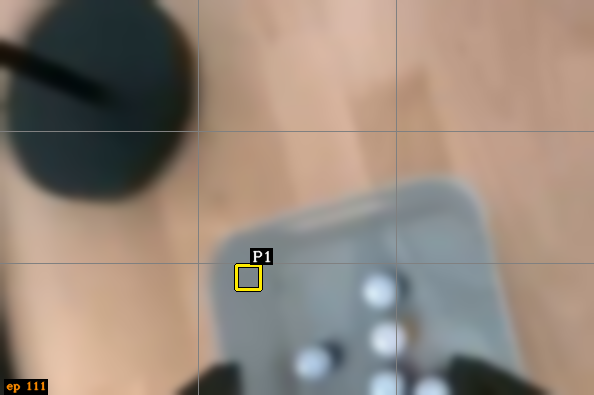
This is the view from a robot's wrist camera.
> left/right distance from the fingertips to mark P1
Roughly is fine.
0.03 m to the left
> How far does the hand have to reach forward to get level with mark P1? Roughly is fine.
about 0.19 m
